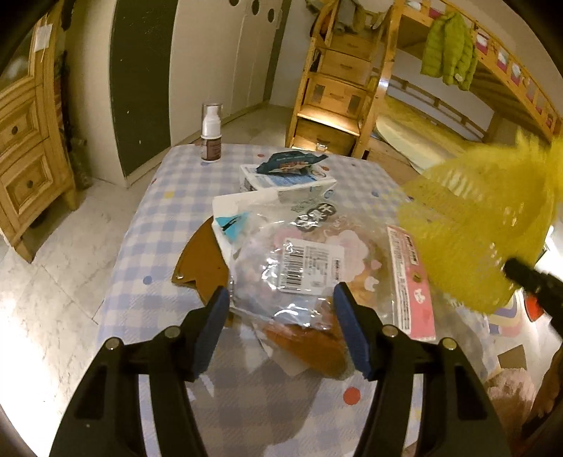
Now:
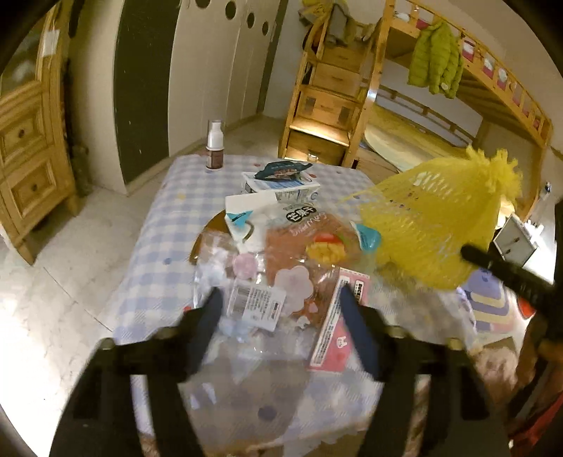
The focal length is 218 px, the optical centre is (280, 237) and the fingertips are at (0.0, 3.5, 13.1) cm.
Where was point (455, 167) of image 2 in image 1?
[503, 163]
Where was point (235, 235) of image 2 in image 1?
[224, 248]
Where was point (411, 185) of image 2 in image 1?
[449, 184]
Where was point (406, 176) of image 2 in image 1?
[441, 172]
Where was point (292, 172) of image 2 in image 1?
[303, 165]
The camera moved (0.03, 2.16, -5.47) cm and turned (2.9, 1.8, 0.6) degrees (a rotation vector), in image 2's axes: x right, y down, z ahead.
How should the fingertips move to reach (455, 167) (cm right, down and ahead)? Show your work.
Same point in image 1: (503, 163)
Lens distortion: too large to triangulate
Depth by eye ≈ 15.2 cm
Right of the camera ≈ 17.0 cm
Down from the camera ≈ -6.9 cm
Offset = (right, down, depth) - fingertips = (17.0, -6.9, 15.2) - (0.0, 3.5, 13.1) = (17.0, -10.4, 2.1) cm
Between the fingers? no
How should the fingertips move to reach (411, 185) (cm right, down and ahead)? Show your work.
Same point in image 1: (449, 184)
Lens distortion: too large to triangulate
Depth by eye ≈ 19.1 cm
Right of the camera ≈ 13.6 cm
Down from the camera ≈ -5.4 cm
Offset = (right, down, depth) - fingertips = (13.6, -5.4, 19.1) - (0.0, 3.5, 13.1) = (13.6, -8.9, 6.0) cm
Between the fingers? no
